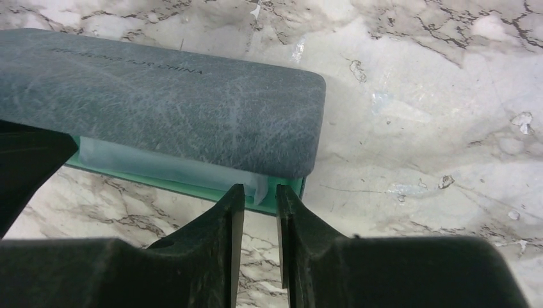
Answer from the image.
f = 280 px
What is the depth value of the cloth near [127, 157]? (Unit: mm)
Roughly 177 mm from the viewpoint.

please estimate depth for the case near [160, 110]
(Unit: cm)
It's roughly 8.1 cm from the lens.

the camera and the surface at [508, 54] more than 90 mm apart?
Yes.

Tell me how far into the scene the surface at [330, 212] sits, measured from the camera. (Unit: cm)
Maybe 17.3 cm.

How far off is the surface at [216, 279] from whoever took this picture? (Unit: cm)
Looks like 7.3 cm.

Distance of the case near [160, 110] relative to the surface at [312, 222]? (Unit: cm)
5.9 cm or so.

